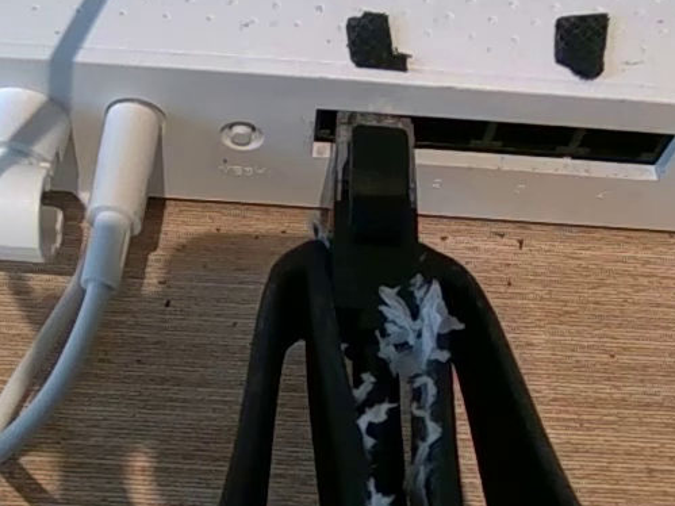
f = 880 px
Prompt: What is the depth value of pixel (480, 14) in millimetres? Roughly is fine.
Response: 130 mm

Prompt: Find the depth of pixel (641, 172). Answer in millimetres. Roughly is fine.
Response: 143 mm

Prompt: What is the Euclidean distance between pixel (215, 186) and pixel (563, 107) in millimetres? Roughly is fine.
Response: 56 mm

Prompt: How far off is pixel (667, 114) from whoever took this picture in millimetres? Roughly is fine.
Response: 129 mm

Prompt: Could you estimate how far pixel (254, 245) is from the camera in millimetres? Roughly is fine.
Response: 149 mm

